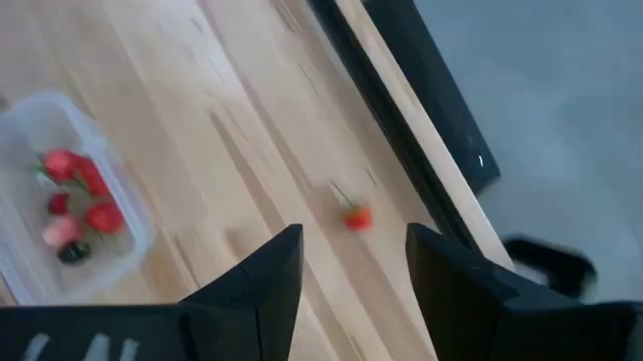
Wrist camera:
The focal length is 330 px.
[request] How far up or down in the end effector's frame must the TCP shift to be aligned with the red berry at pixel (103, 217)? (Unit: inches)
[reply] Shift 3.1in down.
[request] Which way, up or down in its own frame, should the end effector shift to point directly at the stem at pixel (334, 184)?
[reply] It's down.
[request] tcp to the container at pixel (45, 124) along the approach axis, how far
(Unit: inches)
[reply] 8.3in along the approach axis.
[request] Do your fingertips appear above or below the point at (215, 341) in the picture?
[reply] In the picture, the fingertips are above the point at (215, 341).
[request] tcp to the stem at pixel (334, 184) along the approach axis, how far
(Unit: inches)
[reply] 7.9in along the approach axis.
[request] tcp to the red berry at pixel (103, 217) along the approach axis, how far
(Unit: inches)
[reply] 6.7in along the approach axis.
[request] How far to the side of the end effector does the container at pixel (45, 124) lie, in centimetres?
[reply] It comes to 28.3cm left.
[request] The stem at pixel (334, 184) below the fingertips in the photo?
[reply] No.
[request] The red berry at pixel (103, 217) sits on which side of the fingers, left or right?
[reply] From what I can see, left.
